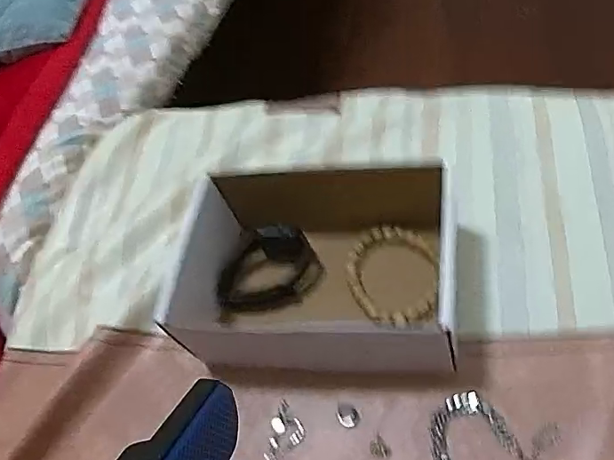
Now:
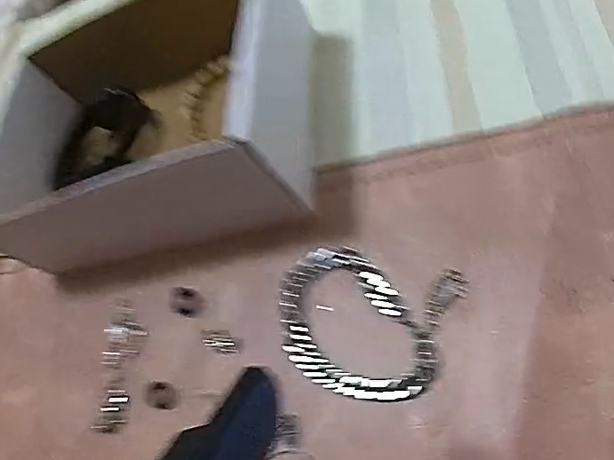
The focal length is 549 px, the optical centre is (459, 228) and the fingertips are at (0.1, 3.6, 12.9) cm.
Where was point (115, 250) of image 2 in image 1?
[282, 364]
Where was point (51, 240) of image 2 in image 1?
[232, 349]
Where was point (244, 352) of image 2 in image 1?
[392, 458]
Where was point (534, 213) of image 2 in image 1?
[607, 393]
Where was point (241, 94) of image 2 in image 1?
[446, 293]
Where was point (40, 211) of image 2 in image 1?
[239, 333]
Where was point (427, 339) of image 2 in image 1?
out of view
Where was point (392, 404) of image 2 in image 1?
out of view
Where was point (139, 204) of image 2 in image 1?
[337, 348]
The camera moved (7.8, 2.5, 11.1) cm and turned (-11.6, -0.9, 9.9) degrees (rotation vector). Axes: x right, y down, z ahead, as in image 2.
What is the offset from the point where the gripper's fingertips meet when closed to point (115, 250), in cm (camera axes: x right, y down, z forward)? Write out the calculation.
In image 1: (282, 364)
Lens distortion: too large to triangulate
Estimated depth ≈ 23.6 cm
Right of the camera ≈ -17.2 cm
Down from the camera ≈ 1.1 cm
Offset = (right, down, depth) - fingertips = (-17.2, 1.1, 23.6) - (0.1, 3.6, 12.9) = (-17.3, -2.5, 10.7) cm
Would closing now pinch that exact spot? no
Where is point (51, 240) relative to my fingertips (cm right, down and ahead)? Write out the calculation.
In image 1: (232, 349)
Lens distortion: too large to triangulate
Estimated depth ≈ 21.5 cm
Right of the camera ≈ -20.1 cm
Down from the camera ≈ 0.6 cm
Offset = (right, down, depth) - fingertips = (-20.1, 0.6, 21.5) - (0.1, 3.6, 12.9) = (-20.2, -3.0, 8.6) cm
Would closing now pinch that exact spot? no
